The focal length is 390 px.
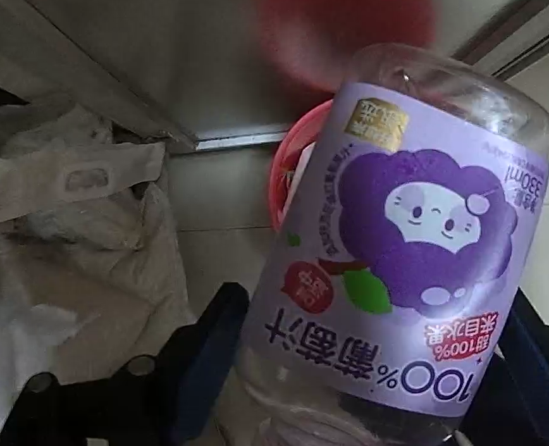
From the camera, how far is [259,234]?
24.03 inches

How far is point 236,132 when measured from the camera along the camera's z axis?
1.849 ft

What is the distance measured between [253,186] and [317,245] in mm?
526

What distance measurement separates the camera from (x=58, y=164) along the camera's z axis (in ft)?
1.10

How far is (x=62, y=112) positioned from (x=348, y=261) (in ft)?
1.14

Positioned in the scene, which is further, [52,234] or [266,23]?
[52,234]

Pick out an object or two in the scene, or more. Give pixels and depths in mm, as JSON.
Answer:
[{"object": "white bags", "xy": [64, 189], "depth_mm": 350}]

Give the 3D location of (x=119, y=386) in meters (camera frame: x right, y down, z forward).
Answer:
(-0.038, 0.038, 0.080)

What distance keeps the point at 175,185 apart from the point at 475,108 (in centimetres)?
57.1

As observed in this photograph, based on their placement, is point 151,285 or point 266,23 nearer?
point 266,23

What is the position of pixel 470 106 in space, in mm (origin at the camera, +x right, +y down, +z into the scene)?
(48, -29, 85)

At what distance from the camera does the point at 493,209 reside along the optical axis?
83 mm

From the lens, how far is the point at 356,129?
92 millimetres

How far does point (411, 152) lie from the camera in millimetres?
86

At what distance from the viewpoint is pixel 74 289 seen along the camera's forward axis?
1.153ft

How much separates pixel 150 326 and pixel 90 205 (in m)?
0.18

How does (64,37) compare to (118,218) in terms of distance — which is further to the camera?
(118,218)

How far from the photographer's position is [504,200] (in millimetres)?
83
